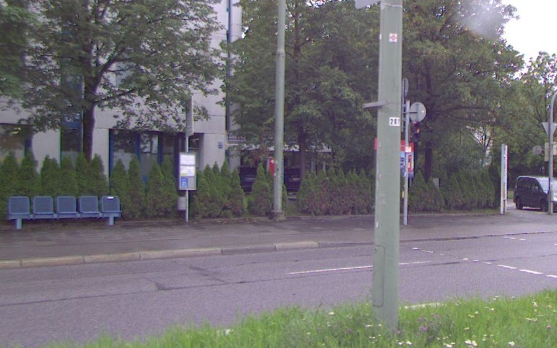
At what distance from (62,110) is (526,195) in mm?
23787

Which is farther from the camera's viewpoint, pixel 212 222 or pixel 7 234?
pixel 212 222

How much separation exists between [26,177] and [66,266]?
616cm

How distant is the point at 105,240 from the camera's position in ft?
46.2

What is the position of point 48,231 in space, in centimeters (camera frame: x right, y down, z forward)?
(-545, 134, 1539)

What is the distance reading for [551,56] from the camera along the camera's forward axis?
44.1 m

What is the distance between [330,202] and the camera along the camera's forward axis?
20446mm

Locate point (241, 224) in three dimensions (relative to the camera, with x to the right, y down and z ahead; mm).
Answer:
(-997, 1359, 17115)

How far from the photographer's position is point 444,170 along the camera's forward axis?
2682 cm

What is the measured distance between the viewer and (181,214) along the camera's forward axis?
1835cm

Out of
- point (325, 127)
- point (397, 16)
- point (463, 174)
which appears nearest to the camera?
point (397, 16)

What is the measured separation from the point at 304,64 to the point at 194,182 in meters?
5.60

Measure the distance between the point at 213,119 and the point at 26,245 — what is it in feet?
49.5

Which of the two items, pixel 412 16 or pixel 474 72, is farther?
pixel 474 72

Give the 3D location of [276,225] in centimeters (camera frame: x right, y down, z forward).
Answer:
(-3, 139, 1714)

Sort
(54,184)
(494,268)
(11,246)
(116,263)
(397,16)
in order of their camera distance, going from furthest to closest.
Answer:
(54,184) → (11,246) → (116,263) → (494,268) → (397,16)

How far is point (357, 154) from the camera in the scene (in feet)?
82.1

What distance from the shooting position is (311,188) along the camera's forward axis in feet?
65.6

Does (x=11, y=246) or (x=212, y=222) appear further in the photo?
(x=212, y=222)

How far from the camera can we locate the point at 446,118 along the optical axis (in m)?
23.1

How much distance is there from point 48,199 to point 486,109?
54.8ft

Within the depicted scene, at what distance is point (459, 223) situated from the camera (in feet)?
61.2

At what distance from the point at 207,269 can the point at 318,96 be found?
524 inches
